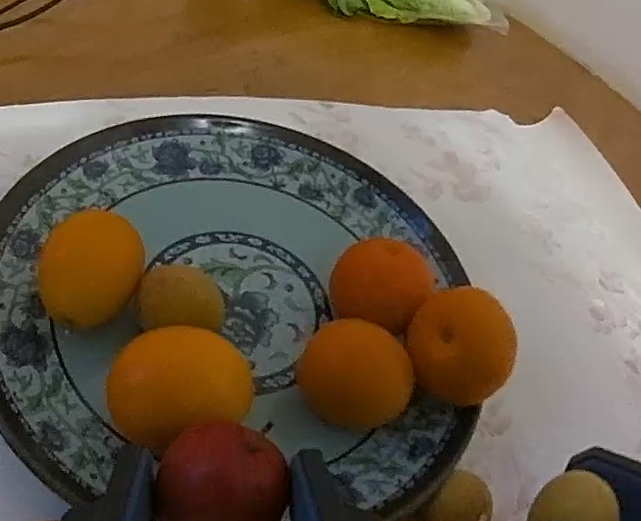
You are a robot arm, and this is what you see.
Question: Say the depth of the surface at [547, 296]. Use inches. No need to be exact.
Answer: 10in or so.

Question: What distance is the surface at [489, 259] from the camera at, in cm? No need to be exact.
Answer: The surface at [489, 259] sits about 25cm away.

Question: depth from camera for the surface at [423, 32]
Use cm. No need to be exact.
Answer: Maybe 45cm.

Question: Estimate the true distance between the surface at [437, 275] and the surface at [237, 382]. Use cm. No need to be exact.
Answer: About 10cm apart.

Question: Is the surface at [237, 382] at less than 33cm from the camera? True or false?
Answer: True

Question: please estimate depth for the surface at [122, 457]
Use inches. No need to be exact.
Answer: About 4in.

